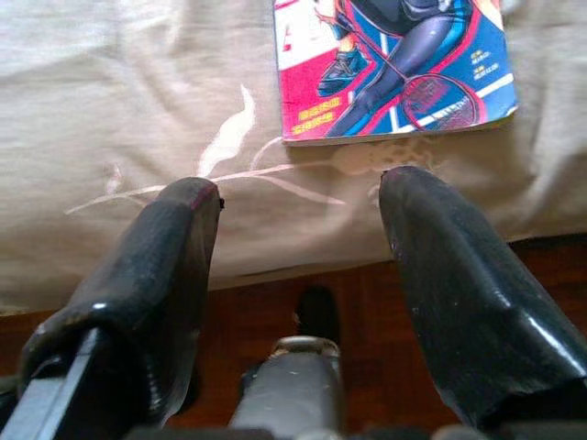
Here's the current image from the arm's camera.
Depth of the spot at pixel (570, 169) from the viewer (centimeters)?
approximately 25 cm
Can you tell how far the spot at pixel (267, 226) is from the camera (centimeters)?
approximately 26 cm
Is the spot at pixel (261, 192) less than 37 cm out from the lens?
yes
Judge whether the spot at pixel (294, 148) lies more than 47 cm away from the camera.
no
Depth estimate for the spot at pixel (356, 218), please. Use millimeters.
approximately 261 mm
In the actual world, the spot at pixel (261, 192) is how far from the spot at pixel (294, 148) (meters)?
approximately 0.04 m
